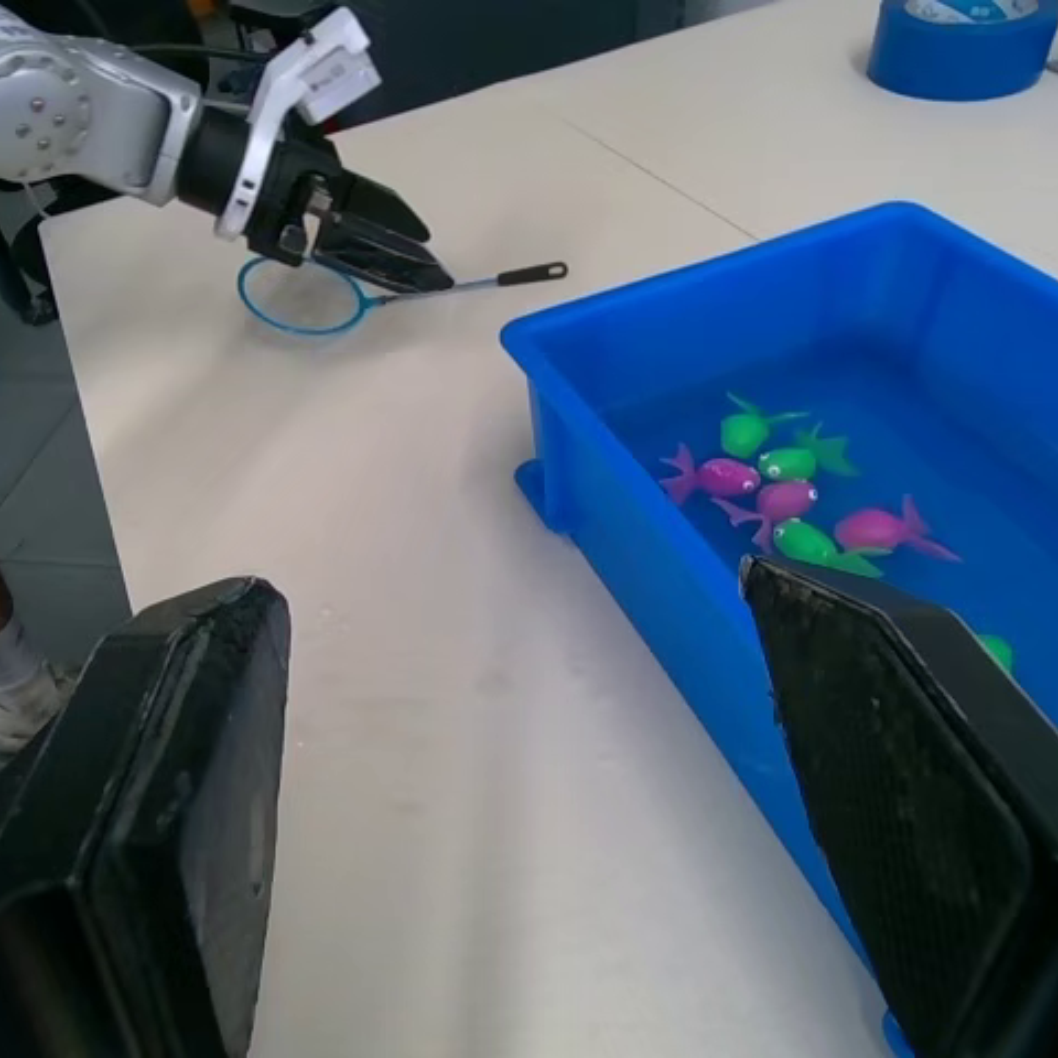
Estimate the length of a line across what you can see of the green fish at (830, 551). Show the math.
Real size ≈ 3.7 cm
Opposite edges: (775, 532), (875, 567)
Size in pixels = √((875 - 775)² + (567 - 532)²) = 106 px
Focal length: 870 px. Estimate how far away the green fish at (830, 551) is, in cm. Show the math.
Depth = focal length × real size / size in pixels = 870 × 3.7 / 106 = 30.4 cm
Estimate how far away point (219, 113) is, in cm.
38.9
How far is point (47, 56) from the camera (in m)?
0.339
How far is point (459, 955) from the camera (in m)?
0.257
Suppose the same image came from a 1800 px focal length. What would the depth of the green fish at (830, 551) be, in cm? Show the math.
Depth = focal length × real size / size in pixels = 1800 × 3.7 / 106 = 62.8 cm
